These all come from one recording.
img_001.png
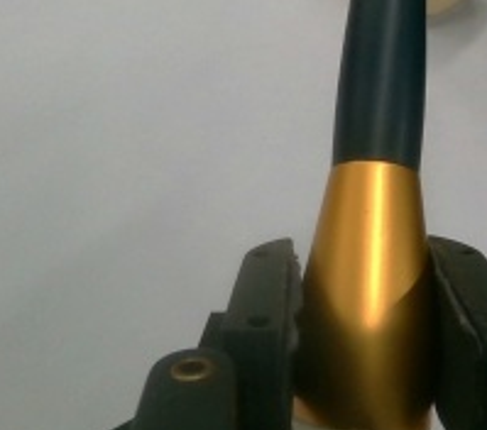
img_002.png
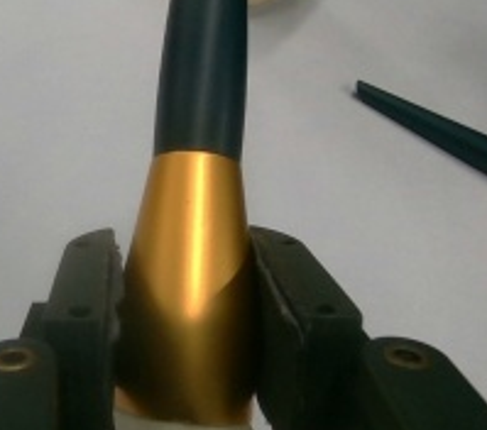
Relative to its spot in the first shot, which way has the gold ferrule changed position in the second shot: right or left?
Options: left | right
left
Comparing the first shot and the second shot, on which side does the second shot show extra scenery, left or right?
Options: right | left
right
